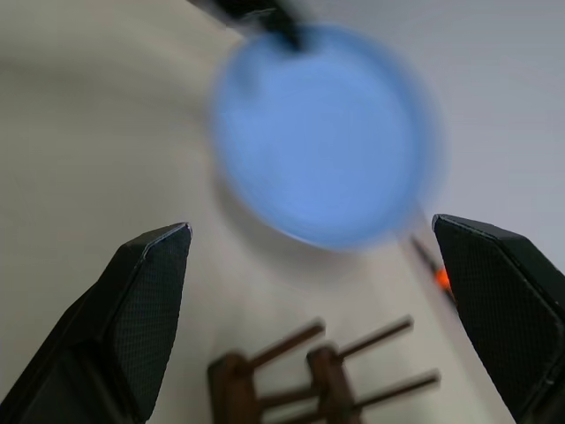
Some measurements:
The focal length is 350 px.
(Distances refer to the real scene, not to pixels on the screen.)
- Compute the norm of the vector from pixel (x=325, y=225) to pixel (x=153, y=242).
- About 22.2 cm.
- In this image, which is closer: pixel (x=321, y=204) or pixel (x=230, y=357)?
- Pixel (x=230, y=357).
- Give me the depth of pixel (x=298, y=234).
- About 28.1 cm.
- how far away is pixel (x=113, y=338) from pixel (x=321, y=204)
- About 24.5 cm.
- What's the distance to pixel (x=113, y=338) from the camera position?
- About 5.8 cm.
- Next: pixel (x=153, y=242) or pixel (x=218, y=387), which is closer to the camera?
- Pixel (x=153, y=242).
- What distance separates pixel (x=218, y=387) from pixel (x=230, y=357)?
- About 1.9 cm.
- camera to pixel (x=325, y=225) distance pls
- About 28.9 cm.
